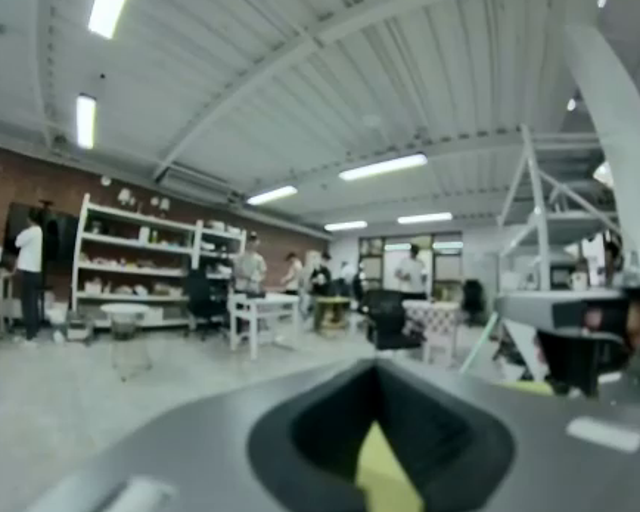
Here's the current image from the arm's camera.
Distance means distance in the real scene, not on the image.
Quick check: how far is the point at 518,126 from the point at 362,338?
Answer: about 4.01m
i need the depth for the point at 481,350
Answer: about 2.58m
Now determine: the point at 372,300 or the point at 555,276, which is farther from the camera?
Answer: the point at 372,300
